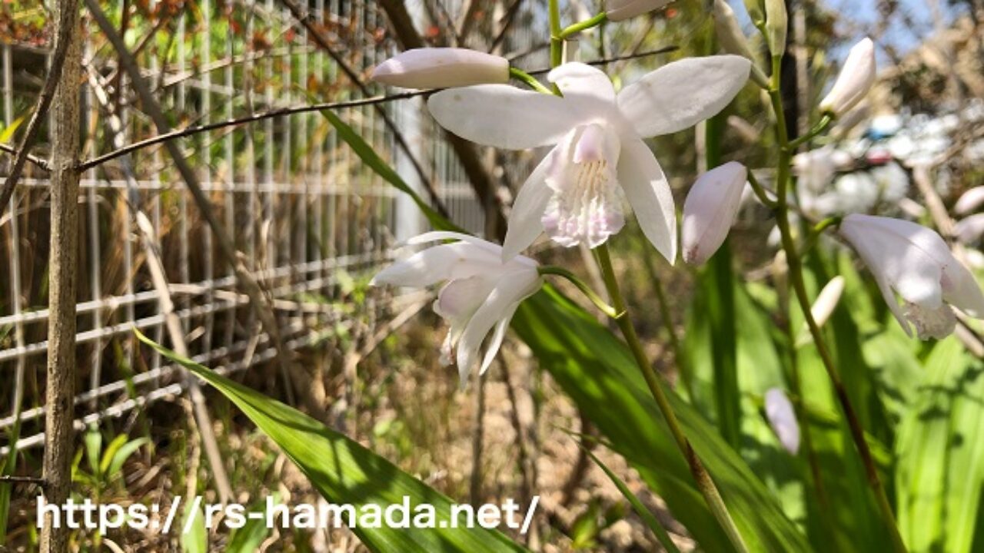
Question: depth of the green leaf at pixel x=352, y=472
[centimeters] Tell me briefly.
Answer: 22.4 cm from the camera.

Question: Is the gap between the camera and the white petal at pixel x=502, y=116 smaller than 9.4 cm? True or false?
Answer: False.

Question: Can you measure the white petal at pixel x=502, y=116 to the white orchid flower at pixel x=593, y=144? [centimeters] Tell me briefly.
Answer: Close to 1.6 cm.

Question: Can you tell how far pixel x=63, y=413 is from the camera? [centimeters] Tell me briefly.
Answer: I'd say 21.1 cm.

Question: What depth would a depth sensor at the camera report for the white orchid flower at pixel x=593, y=144? [centimeters] Tell me briefly.
Answer: Looks like 20.3 cm.

Question: Is pixel x=952, y=432 more remote from the camera than pixel x=919, y=289? True or false?
Answer: True.

Question: What distance is pixel x=646, y=445 from the camera at? [centimeters] Tell me briefly.
Answer: It's roughly 26.5 cm from the lens.

